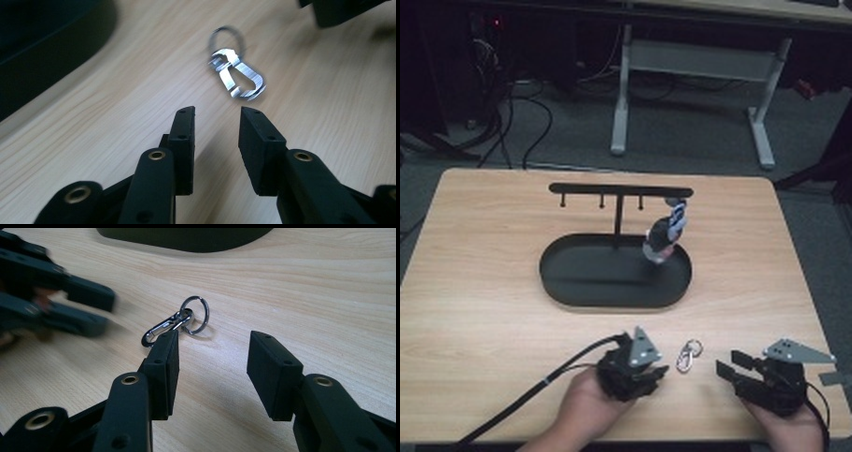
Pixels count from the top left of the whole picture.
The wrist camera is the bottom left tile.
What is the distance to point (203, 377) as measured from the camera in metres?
0.14

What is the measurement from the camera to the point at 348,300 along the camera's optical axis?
0.15m

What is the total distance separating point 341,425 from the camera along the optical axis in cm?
5.1

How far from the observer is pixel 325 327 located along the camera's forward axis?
0.14 m

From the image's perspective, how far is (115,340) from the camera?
17.7 cm

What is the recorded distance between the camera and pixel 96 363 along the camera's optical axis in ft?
0.55

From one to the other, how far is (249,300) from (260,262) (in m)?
0.05

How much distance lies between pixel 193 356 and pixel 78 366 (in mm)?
100

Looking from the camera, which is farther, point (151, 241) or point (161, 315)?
point (151, 241)

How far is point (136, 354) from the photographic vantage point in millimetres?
163

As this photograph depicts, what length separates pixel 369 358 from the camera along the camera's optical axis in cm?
12.2

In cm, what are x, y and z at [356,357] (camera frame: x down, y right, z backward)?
(1.1, 9.8, -12.4)

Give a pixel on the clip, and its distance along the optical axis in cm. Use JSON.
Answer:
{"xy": [175, 323], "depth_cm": 16.6}

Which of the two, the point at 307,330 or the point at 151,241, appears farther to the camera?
the point at 151,241

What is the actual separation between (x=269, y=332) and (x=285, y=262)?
80 millimetres

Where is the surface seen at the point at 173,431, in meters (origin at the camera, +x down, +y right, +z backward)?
(0.056, -0.015, -0.123)

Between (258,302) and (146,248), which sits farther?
(146,248)

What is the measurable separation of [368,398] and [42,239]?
483 millimetres
